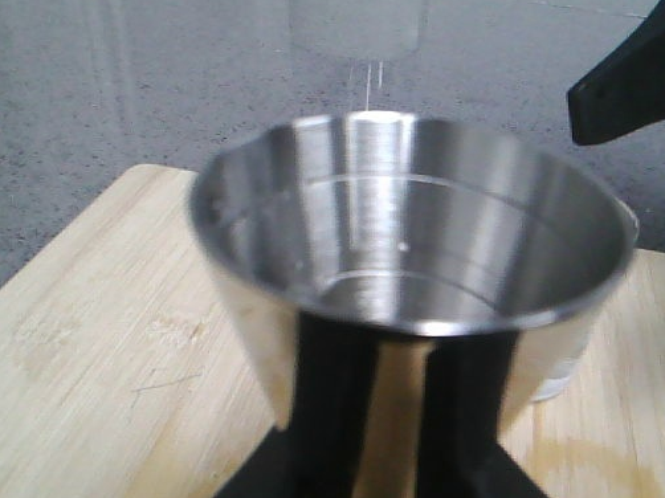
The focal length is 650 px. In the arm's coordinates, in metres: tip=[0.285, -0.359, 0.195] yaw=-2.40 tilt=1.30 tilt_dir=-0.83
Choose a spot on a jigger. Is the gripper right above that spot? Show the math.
Jigger: at (409, 264)
Going straight down, the gripper lands at: (377, 440)
Error right in the picture: about 0.003 m
Error up in the picture: about -0.001 m
Picture right, in the arm's axes = (cos(yaw), sin(yaw)) = (cos(-2.40), sin(-2.40)) = (-0.737, -0.675)
Picture up, in the arm's axes = (-sin(yaw), cos(yaw)) = (0.675, -0.737)
Move = error right * picture right + error up * picture up = 0.003 * (-0.737, -0.675) + (-0.001) * (0.675, -0.737) = (-0.003, -0.001) m
Goal = tip + move = (0.285, -0.359) + (-0.003, -0.001) = (0.282, -0.360) m
Distance to move = sqrt((-0.003)^2 + (-0.001)^2) = 0.003 m
Lined up (within 0.02 m)? 0.003 < 0.02, so yes
